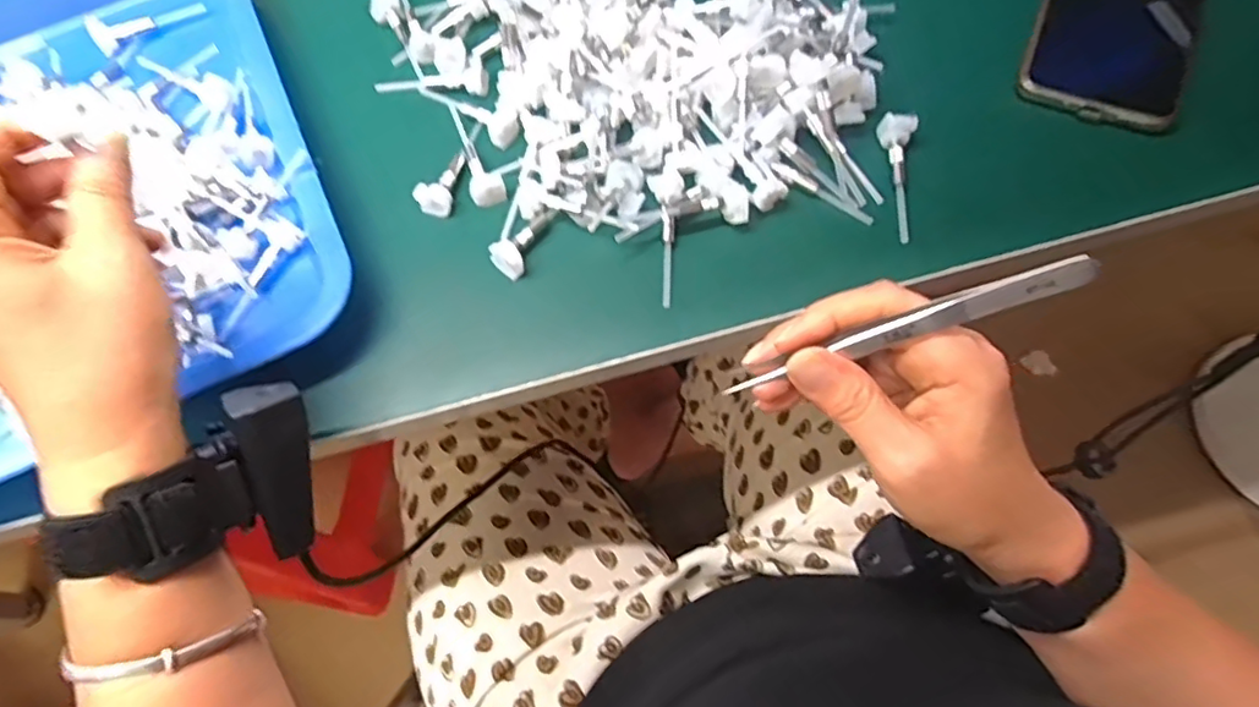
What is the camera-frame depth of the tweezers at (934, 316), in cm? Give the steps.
Edges: (721, 392), (1099, 268)
Physical size parallel to the image plane ≈ 14.9 cm
Apparent size = √((1099 - 721)² + (392 - 268)²) = 398 px
Focal length ≈ 680 px
Depth = focal length · physical size / apparent size = 680 · 14.9 / 398 = 25.5 cm
